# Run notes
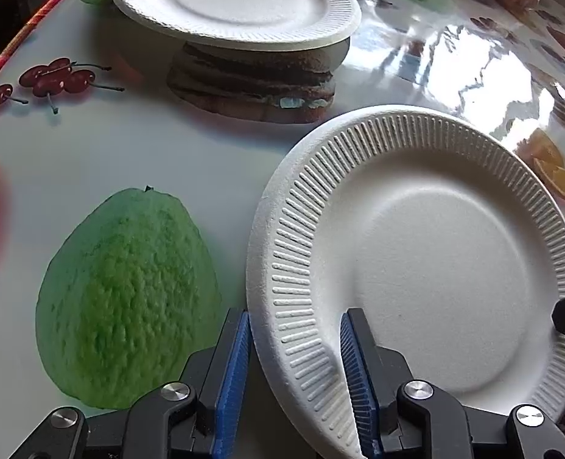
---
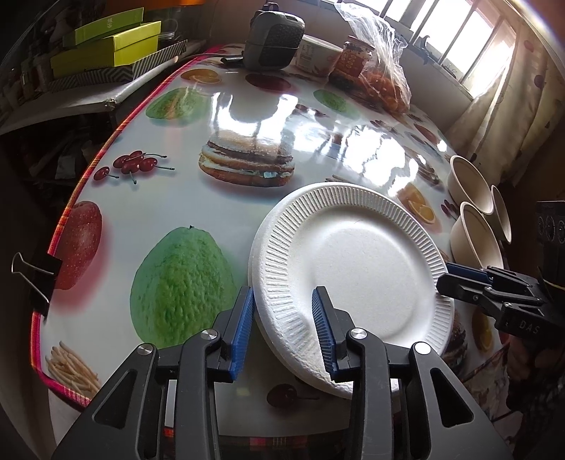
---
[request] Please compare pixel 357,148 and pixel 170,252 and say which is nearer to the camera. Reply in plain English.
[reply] Pixel 170,252 sits closer.
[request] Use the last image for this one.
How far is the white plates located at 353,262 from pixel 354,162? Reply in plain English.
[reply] It comes to 14.4 centimetres.
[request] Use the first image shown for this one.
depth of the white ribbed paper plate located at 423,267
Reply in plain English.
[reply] That's 15.2 centimetres.
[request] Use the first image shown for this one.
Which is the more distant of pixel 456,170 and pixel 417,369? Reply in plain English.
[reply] Pixel 456,170 is the farther one.
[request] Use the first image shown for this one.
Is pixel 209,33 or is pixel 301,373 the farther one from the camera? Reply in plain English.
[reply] Pixel 209,33 is further away.
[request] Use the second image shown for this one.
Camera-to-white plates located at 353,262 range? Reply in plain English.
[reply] The depth is 15.8 centimetres.
